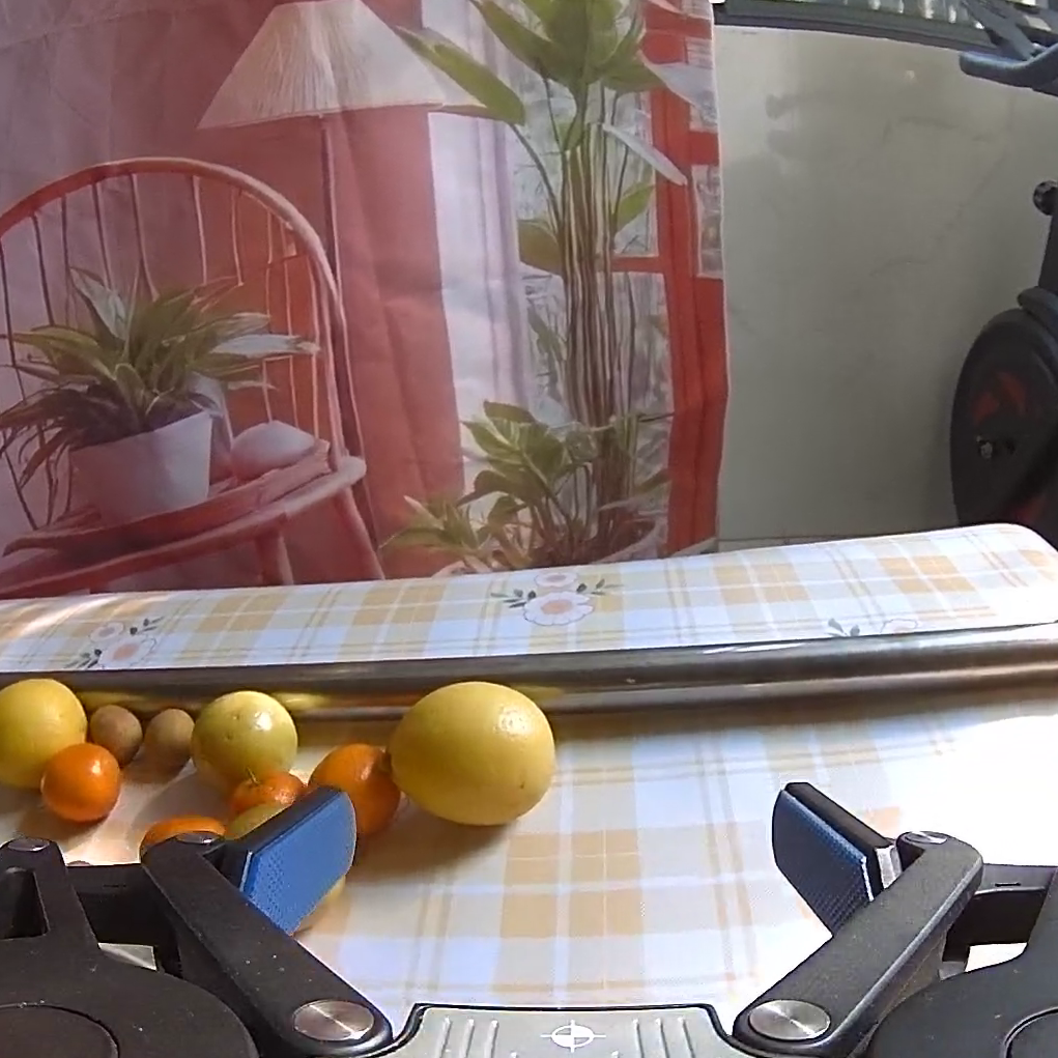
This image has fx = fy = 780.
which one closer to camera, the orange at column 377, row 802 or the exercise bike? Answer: the orange
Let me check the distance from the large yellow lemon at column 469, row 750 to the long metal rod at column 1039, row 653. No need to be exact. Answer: approx. 27cm
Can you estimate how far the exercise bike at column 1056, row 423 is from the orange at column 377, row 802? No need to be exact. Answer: approx. 99cm
